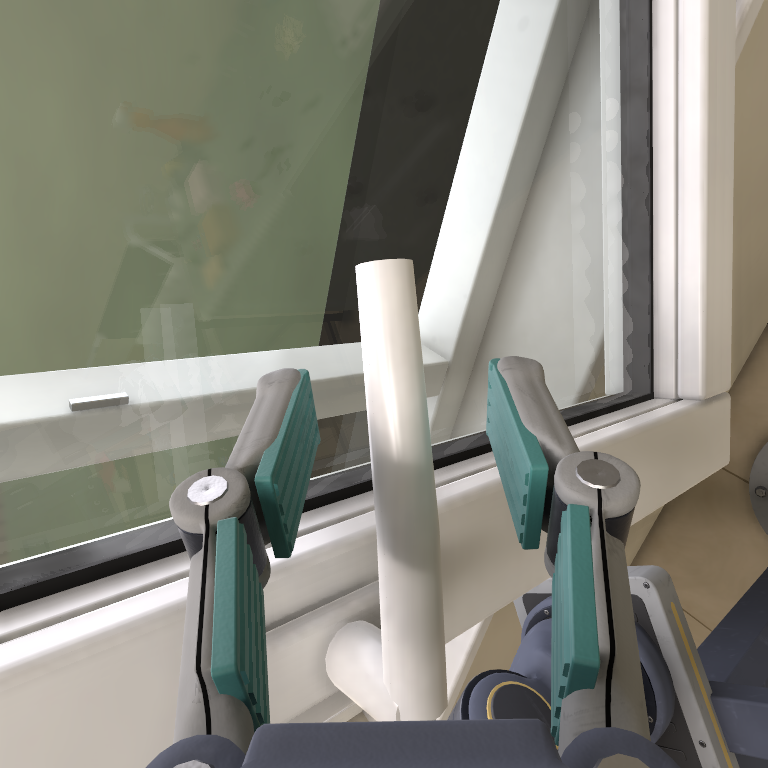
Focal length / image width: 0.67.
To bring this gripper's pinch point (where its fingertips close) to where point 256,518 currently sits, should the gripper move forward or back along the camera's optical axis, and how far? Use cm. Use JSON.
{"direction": "back", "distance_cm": 2.7}

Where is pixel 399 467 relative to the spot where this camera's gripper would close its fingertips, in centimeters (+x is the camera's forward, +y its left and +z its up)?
(-0.4, 0.1, -0.9)

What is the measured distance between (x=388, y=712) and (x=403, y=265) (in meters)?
0.117

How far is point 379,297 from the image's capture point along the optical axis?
0.423ft

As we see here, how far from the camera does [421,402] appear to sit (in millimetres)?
133

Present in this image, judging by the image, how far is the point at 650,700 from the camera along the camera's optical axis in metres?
0.415

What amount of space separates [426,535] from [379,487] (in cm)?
1.7

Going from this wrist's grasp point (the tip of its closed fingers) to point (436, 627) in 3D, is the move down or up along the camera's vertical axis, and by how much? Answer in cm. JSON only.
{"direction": "down", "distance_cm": 5.2}

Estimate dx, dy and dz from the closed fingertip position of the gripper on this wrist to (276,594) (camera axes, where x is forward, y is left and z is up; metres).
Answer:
(0.030, 0.038, -0.054)

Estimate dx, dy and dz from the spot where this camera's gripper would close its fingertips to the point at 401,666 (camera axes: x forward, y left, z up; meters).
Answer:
(0.002, 0.000, -0.062)

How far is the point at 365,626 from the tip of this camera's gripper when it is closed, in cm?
7.3

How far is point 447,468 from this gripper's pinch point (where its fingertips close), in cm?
13.3

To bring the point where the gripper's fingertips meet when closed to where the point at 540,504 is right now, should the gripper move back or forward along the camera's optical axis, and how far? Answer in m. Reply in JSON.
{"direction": "back", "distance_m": 0.028}

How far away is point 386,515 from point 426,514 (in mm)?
10

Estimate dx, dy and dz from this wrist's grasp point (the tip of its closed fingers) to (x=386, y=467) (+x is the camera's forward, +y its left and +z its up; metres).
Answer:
(-0.003, 0.004, -0.009)

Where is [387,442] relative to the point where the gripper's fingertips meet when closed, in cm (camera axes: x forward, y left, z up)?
(-0.4, 0.3, -0.3)

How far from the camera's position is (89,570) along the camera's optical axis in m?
0.163

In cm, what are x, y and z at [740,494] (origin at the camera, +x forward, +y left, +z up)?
(125.3, -84.5, -26.2)

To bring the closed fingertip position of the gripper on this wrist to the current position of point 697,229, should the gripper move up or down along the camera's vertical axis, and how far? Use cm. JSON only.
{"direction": "up", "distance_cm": 12.3}

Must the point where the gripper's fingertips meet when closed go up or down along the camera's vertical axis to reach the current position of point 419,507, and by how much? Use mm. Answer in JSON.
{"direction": "down", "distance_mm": 19}
